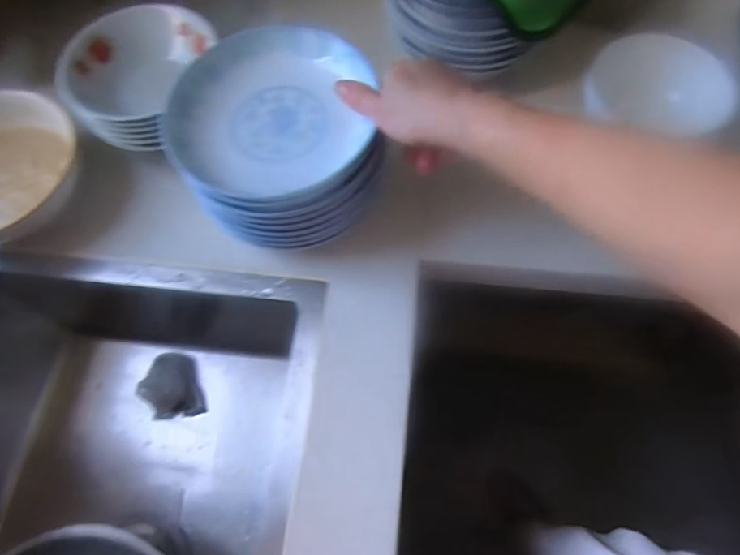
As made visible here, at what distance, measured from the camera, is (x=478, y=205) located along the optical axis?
1.516 ft

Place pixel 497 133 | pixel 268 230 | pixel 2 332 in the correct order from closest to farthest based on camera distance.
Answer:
pixel 497 133
pixel 268 230
pixel 2 332

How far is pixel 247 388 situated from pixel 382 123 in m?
0.384

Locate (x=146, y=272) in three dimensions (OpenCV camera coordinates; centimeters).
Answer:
(-22.0, -0.5, 47.3)

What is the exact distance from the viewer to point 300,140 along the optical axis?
0.409 m

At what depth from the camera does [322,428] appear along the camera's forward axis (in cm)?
41.4

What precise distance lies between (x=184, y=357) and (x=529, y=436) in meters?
0.674

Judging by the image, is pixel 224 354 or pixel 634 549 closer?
pixel 634 549

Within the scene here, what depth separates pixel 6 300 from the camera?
567mm

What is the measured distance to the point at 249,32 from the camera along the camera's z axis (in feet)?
1.411

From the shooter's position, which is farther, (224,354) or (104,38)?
(224,354)

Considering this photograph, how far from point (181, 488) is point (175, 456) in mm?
39

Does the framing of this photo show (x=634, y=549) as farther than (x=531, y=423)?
No

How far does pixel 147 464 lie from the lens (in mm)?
586

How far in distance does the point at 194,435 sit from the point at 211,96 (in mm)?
406

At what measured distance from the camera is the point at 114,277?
464 millimetres

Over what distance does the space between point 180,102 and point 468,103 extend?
252 mm

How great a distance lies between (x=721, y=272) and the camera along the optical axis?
0.706 ft

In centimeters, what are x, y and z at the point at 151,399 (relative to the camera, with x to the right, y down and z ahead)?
(-26.3, 14.7, 57.8)

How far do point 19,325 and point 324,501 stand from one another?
18.04 inches

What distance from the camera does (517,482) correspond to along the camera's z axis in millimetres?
939

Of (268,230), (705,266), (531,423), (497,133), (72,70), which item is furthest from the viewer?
(531,423)

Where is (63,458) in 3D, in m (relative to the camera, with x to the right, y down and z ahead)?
(-0.374, 0.222, 0.588)
